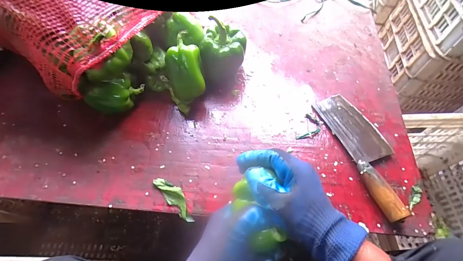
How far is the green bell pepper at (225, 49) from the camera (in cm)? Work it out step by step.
Endpoints: (215, 17), (215, 84)
Real span ~ 13.7 cm
Span in the image = 84 - 17 = 67 px
Focal length ~ 240 px
Depth = focal length * real span / span in the image = 240 * 13.7 / 67 = 49.1 cm
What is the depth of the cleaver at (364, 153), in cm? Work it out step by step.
Endpoints: (332, 97), (410, 216)
Real span ~ 25.4 cm
Span in the image = sqrt((410 - 332)**2 + (216 - 97)**2) = 142 px
Depth = focal length * real span / span in the image = 240 * 25.4 / 142 = 42.9 cm
